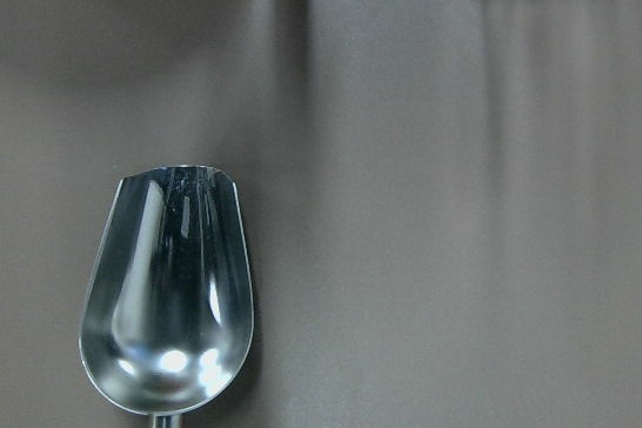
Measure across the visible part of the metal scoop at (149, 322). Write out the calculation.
Actual size ~ 9.5 cm
Opposite edges: (85, 309), (250, 344)
Size in pixels = sqrt((250 - 85)**2 + (344 - 309)**2) = 169 px
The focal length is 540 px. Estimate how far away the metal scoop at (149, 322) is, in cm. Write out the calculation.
Depth = focal length * actual size / size in pixels = 540 * 9.5 / 169 = 30.4 cm
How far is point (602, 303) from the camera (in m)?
0.36
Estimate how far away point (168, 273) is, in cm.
32.2
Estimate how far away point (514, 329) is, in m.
0.36
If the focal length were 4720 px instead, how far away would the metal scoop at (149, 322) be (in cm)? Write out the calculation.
Depth = focal length * actual size / size in pixels = 4720 * 9.5 / 169 = 265.3 cm
